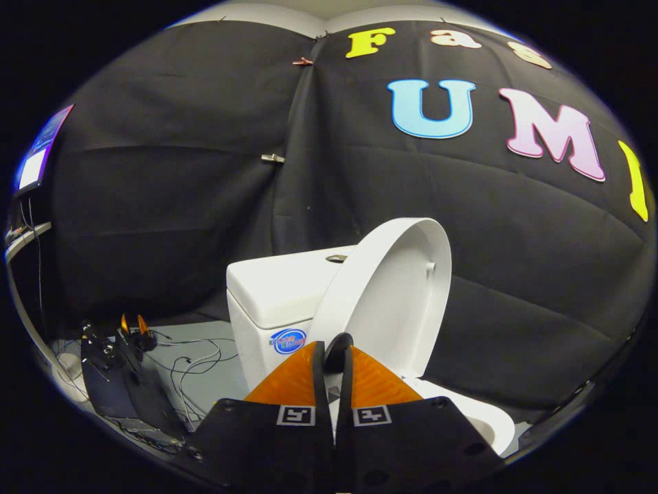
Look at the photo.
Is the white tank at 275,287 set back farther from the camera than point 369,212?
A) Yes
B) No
B)
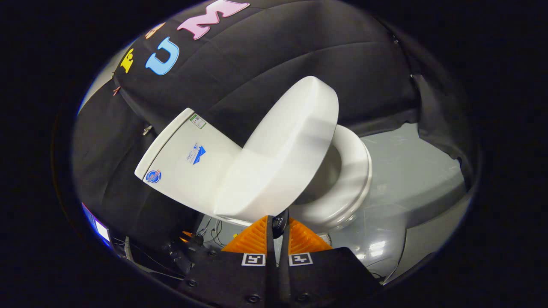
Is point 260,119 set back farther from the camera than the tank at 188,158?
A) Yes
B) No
A)
